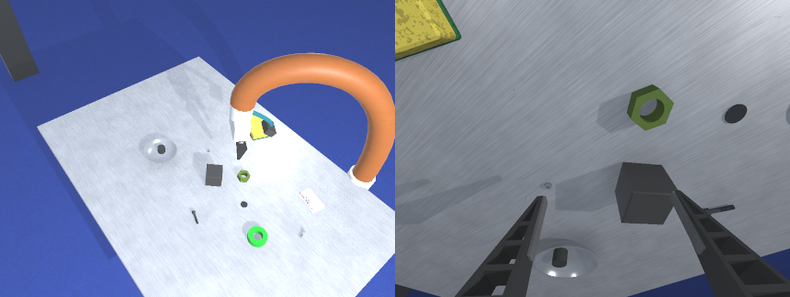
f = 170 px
- Estimate the distance between the camera and the nut located at x=657, y=114. (in cm) Round it.
- ~18 centimetres
- Which is the far one, pixel x=547, y=263 or the bolt located at x=719, y=209?
- pixel x=547, y=263
- Along the viewing direction, how far away is the cube located at x=643, y=193, in cm? Round it.
- ~18 centimetres
- camera to the coin located at x=735, y=114 distance pls
(in cm) Round it.
- ~19 centimetres
- Please compute the straight-line distance between the bolt located at x=719, y=209 and the cap located at x=559, y=257. (in cm) Round it.
- ~29 centimetres
- Work out how far the cap located at x=559, y=257 is from the camera's viewpoint. (in cm) Round it.
- ~31 centimetres
